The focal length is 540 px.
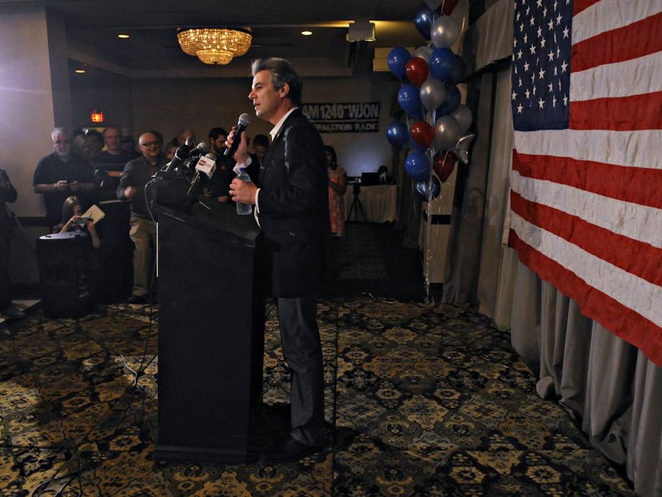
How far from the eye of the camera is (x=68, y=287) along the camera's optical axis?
14.4 ft

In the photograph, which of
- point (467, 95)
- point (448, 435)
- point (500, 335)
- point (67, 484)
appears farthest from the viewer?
point (467, 95)

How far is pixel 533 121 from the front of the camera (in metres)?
3.16

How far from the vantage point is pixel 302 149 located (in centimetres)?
215

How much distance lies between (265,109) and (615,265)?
5.13 feet

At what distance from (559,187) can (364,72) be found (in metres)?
8.85

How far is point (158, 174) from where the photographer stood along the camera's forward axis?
2119 millimetres

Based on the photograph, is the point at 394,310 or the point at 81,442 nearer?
the point at 81,442

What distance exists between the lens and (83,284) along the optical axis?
450 centimetres

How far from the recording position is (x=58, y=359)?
3.52m

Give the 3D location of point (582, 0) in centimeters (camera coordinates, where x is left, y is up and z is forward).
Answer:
(-118, 117, 254)

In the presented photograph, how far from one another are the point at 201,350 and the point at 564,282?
1.80 meters

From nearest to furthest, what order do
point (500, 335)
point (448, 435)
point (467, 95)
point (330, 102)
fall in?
point (448, 435) → point (500, 335) → point (467, 95) → point (330, 102)

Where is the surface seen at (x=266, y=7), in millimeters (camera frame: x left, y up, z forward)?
(678, 2538, 5656)

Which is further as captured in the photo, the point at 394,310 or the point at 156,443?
the point at 394,310

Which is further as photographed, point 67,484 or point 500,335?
point 500,335

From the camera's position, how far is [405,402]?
2920 millimetres

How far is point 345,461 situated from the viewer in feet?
7.65

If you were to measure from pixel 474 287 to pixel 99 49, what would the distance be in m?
8.19

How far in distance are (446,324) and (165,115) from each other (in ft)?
32.6

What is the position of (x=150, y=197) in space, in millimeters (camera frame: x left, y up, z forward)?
(705, 197, 2099)

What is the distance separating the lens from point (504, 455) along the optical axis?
2.38m

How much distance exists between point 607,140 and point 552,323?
46.3 inches
